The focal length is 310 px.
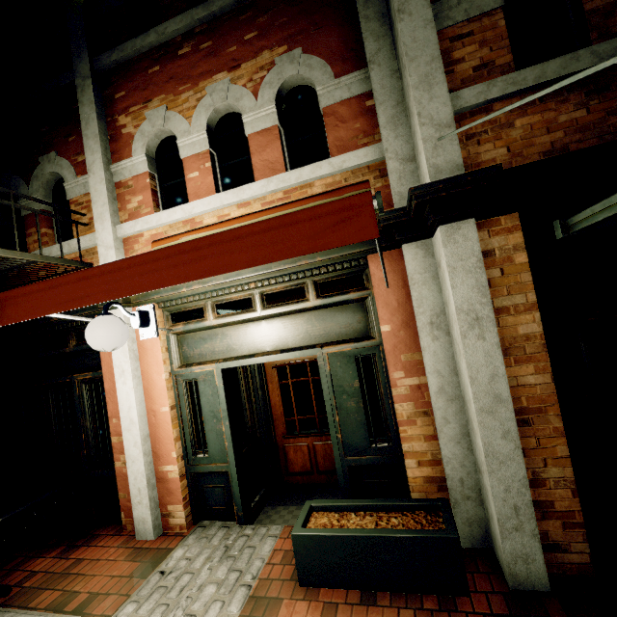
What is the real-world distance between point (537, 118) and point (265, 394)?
474 cm

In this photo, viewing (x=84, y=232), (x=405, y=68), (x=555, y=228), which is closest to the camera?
(x=555, y=228)

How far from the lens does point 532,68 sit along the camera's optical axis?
2611mm

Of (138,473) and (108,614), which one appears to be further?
(138,473)

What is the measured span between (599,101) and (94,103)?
5.86 meters

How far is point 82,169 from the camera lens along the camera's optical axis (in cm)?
463

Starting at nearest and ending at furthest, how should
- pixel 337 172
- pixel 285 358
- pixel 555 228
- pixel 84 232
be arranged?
1. pixel 555 228
2. pixel 337 172
3. pixel 285 358
4. pixel 84 232

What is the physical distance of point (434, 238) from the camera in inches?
121

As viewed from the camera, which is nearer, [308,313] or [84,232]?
[308,313]

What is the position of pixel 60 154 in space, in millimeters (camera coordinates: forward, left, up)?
(4750, 3822, 2368)

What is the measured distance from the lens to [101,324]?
2.45 m

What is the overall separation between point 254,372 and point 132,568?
2.71m

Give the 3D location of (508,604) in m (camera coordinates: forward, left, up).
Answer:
(2.44, -1.58, -2.34)

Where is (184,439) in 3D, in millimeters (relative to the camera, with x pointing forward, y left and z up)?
(4277, 1718, -1811)

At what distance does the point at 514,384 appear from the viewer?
2.70 meters

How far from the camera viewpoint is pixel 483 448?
2617 millimetres

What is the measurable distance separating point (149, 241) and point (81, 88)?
248 cm

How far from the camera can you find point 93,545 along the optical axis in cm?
417

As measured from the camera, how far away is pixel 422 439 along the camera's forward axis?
10.9 ft

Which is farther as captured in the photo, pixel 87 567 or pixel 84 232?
pixel 84 232

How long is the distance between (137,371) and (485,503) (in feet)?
14.4

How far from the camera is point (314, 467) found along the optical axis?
4930 mm

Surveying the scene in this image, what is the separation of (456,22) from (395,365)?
10.9ft
